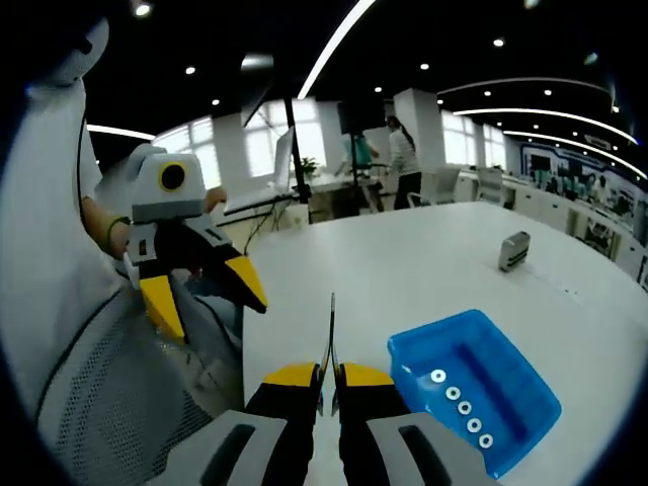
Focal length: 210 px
What's the extra depth of the surface at (x=485, y=142) beyond the surface at (x=185, y=136)? Answer in m. Just the number.
1.15
What's the extra depth of the surface at (x=330, y=110) beyond the surface at (x=497, y=300)? Answer in m. Just the number.
3.40
What's the extra depth of the surface at (x=210, y=133) beyond the surface at (x=506, y=258)? Answer in m. Just the number.
2.87
